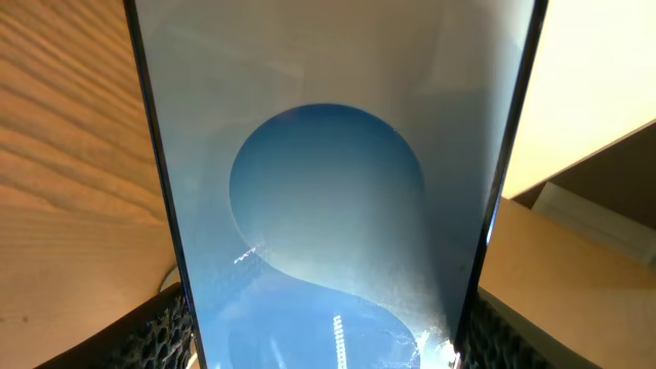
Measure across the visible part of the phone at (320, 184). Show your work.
True span: about 7.6 cm
Endpoints: (162, 184), (501, 184)
Span in the image = 501 - 162 = 339 px
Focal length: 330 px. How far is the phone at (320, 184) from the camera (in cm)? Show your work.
Distance from the camera = focal length * true span / span in the image = 330 * 7.6 / 339 = 7.4 cm
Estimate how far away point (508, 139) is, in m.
0.069
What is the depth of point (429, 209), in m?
0.075
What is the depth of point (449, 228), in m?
0.076
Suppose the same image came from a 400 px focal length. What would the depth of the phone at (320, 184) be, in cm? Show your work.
Distance from the camera = focal length * true span / span in the image = 400 * 7.6 / 339 = 9.0 cm
